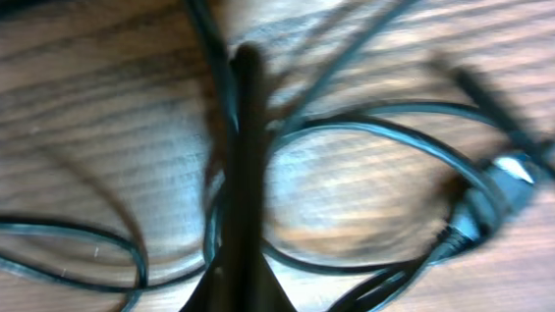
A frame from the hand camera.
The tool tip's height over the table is 29 millimeters.
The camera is 86 millimeters above the table.
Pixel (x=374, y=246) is 0 millimeters above the table.
